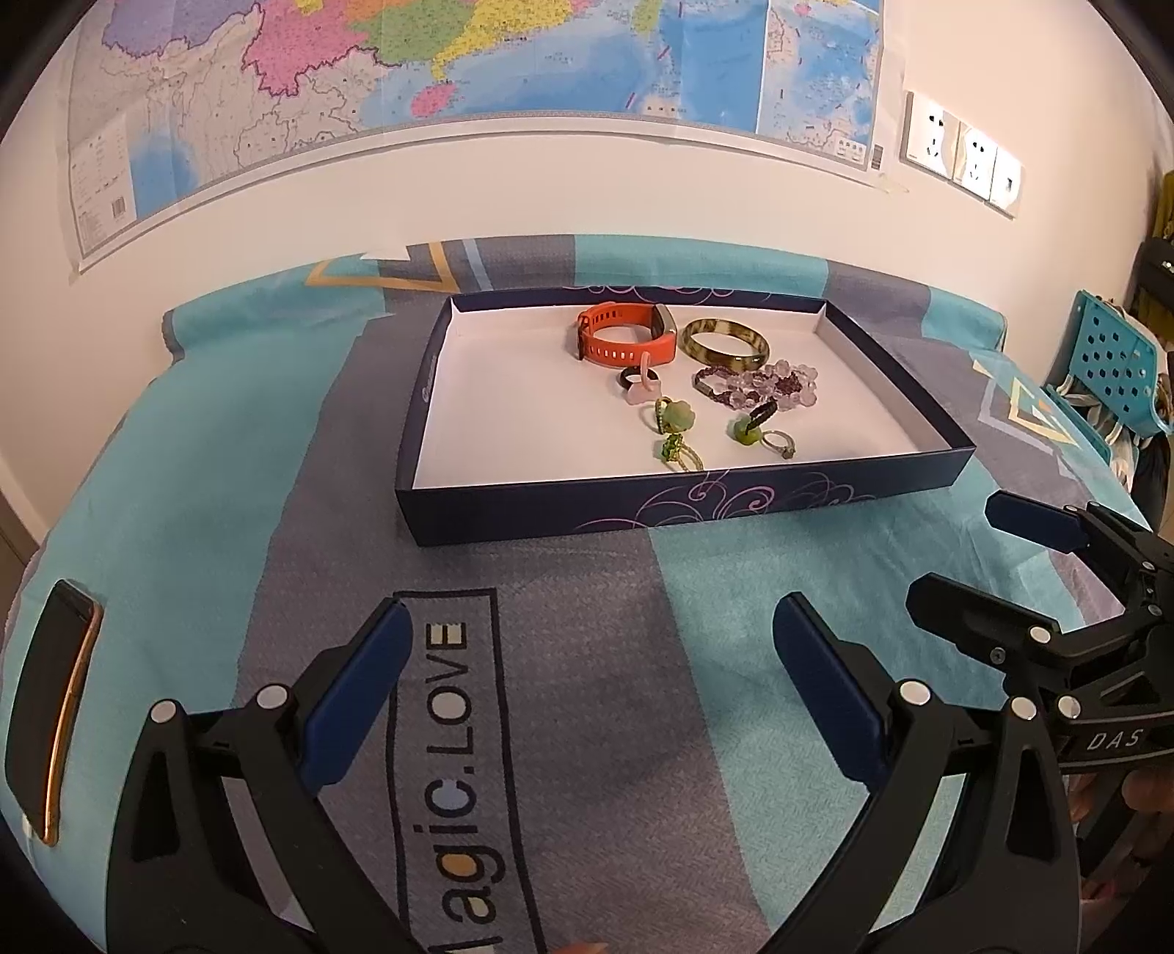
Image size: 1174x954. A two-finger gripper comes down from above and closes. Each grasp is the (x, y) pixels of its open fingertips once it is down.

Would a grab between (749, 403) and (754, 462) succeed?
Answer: Yes

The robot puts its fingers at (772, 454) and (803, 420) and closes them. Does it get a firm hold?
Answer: No

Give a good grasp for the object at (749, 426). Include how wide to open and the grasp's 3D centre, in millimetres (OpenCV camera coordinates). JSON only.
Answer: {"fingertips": [[745, 413], [765, 447]], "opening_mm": 28, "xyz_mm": [86, -23, 225]}

